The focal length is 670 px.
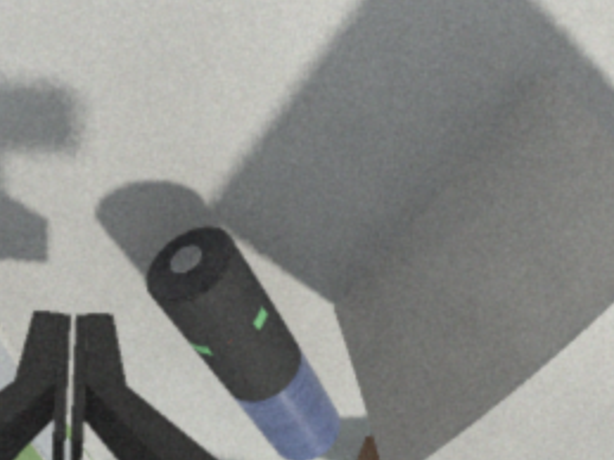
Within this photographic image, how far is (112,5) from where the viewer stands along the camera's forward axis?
0.096 m

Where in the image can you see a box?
(565, 342)

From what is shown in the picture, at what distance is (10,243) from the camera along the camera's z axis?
0.118 metres

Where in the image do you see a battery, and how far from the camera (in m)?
(242, 340), 0.123 m

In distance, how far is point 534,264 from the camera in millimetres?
110

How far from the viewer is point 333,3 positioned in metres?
0.105

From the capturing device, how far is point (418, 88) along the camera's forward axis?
11.9 centimetres
